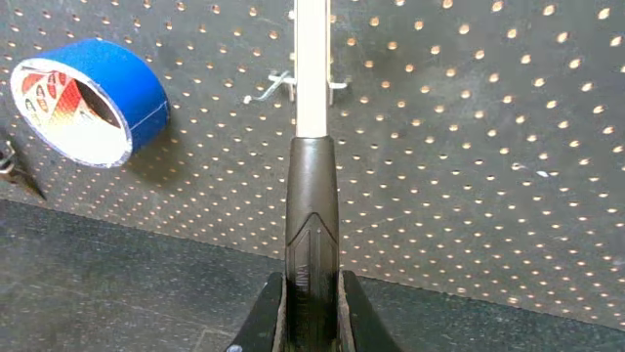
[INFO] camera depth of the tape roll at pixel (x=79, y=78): 21.8 cm.
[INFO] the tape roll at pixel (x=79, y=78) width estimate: 10.1 cm.
